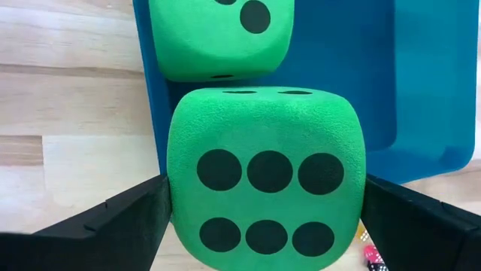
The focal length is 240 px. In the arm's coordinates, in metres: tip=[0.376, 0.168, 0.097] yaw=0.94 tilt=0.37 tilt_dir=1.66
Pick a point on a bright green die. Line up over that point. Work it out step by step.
Bright green die: at (267, 191)
Spot straight below the gripper: (265, 180)
Gap right in the image ≈ -0.006 m
Gap up in the image ≈ 0.001 m
Image right, in the arm's axes = (cos(yaw), sin(yaw)) = (cos(0.94), sin(0.94)) = (0.590, 0.808)
Image up, in the arm's axes = (-sin(yaw), cos(yaw)) = (-0.808, 0.590)
Move = gap right · image right + gap up · image up = -0.006 · (0.590, 0.808) + 0.001 · (-0.808, 0.590) = (-0.004, -0.004) m
New position = tip + move = (0.376, 0.168) + (-0.004, -0.004) = (0.372, 0.164) m
Distance to move = √((-0.004)² + (-0.004)²) = 0.006 m
Lined up already (within 0.02 m)? 0.006 < 0.02, so yes
